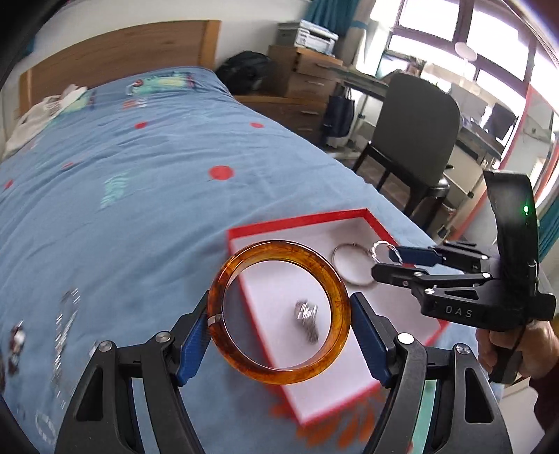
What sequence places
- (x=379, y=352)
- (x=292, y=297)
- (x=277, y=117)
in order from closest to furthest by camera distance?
(x=379, y=352)
(x=292, y=297)
(x=277, y=117)

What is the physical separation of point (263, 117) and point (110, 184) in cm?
57.4

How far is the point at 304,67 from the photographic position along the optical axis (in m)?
1.13

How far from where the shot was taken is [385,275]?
17.2 centimetres

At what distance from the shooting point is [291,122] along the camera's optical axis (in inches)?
58.38

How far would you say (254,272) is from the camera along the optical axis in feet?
0.78

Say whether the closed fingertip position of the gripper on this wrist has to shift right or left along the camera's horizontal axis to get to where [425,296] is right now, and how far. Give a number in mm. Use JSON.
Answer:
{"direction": "right", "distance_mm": 95}

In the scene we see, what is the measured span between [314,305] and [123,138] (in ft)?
1.88

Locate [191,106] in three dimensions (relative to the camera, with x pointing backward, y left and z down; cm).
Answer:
(-61.6, 33.0, -47.4)

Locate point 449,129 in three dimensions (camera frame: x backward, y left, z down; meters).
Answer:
(-0.564, -0.643, -0.422)

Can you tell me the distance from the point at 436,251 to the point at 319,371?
16.6 centimetres

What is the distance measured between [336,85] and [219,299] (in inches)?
73.50

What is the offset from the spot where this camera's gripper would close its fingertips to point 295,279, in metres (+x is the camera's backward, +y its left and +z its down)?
(-0.111, -0.014, 0.012)

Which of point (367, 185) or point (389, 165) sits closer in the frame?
point (367, 185)

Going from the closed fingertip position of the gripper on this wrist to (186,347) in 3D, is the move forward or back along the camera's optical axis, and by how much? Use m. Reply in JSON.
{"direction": "back", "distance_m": 0.065}

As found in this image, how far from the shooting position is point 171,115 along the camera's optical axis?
52.8cm

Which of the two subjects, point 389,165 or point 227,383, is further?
point 389,165

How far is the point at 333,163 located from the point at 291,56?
4.070 ft

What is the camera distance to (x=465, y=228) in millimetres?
1120

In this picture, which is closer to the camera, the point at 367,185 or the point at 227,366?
the point at 227,366

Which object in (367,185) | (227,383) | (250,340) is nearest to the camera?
(227,383)

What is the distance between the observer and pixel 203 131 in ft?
1.53

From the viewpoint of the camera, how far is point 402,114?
0.72 metres

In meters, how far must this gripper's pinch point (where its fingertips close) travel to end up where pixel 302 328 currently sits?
0.09

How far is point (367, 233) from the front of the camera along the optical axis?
0.29 m

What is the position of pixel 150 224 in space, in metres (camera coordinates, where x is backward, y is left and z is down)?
(-0.242, 0.175, -0.018)

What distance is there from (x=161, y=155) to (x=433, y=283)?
473 mm
